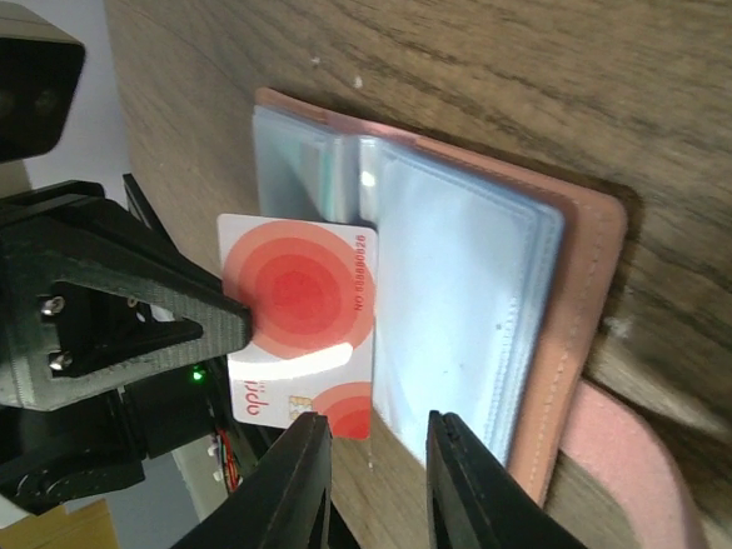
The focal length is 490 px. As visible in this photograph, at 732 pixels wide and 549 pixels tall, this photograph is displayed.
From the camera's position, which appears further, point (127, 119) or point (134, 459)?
point (127, 119)

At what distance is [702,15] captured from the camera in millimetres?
71

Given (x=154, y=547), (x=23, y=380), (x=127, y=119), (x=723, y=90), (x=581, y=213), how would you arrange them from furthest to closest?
(x=154, y=547) > (x=127, y=119) > (x=23, y=380) > (x=581, y=213) > (x=723, y=90)

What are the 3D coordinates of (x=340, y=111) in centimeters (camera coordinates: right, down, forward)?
(-0.8, -5.3, 15.9)

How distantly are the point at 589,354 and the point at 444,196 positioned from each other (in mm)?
48

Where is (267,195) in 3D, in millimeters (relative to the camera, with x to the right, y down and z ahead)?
(-40, -32, 197)

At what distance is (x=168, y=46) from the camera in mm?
295

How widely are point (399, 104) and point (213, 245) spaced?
22.3 cm

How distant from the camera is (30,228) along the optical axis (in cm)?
15.2

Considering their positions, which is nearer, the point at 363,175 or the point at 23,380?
the point at 363,175

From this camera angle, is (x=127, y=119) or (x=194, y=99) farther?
(x=127, y=119)

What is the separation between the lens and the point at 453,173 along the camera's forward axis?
0.116 metres

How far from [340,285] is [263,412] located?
6.6cm

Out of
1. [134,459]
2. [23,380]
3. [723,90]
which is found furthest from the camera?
[134,459]

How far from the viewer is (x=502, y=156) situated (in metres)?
0.110

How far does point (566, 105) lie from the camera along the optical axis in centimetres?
9.3

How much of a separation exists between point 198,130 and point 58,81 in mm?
130

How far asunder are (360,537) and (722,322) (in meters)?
0.214

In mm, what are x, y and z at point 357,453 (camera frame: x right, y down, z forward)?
(-4, 81, 221)

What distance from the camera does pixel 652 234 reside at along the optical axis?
0.086 metres

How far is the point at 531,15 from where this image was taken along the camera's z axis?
9.4 cm

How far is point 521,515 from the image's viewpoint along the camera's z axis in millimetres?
58
